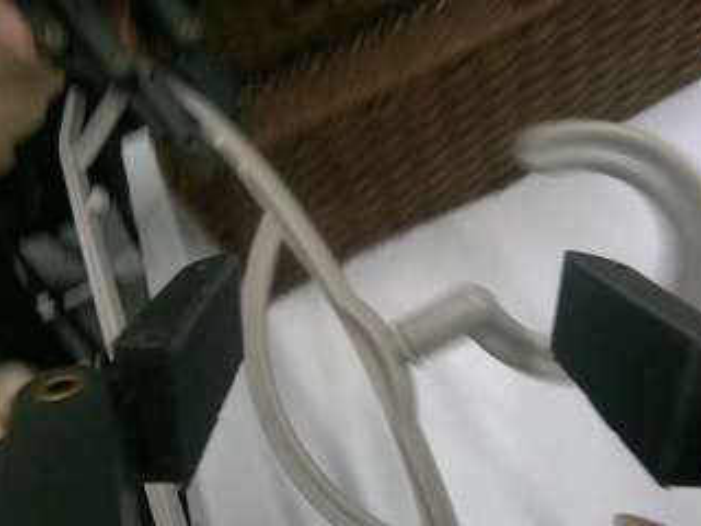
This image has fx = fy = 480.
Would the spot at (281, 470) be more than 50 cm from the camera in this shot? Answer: no
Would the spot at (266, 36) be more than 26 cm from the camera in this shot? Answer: yes
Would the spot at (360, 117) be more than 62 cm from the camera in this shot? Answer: no
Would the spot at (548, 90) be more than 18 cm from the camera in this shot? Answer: yes
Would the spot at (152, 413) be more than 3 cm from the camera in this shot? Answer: yes
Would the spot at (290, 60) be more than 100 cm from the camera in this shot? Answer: no
